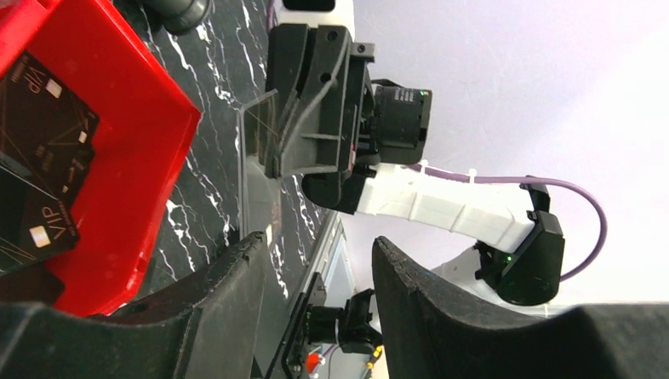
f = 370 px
From where the picture was taken, the spot at pixel <206, 226> is about 39.6 centimeters away.
The z-distance from the camera to the spot at pixel <163, 184> is 23.3 centimeters.
From the viewpoint of this photo, the spot at pixel <517, 270> is 39.8 centimeters away.
The distance between the camera and the spot at pixel <415, 352> comes out to 7.9 centimeters.
